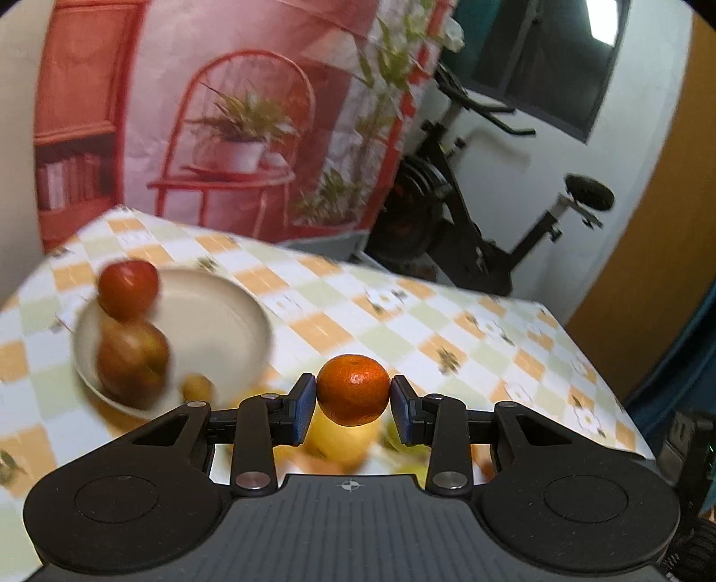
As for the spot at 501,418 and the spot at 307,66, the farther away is the spot at 307,66.
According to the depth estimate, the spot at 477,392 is 372 mm from the camera.
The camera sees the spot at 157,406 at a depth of 227 mm.
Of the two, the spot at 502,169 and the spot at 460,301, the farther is the spot at 502,169.
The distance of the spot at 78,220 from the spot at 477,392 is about 818 mm.
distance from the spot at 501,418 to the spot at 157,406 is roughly 249 mm
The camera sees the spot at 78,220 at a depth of 535 mm.
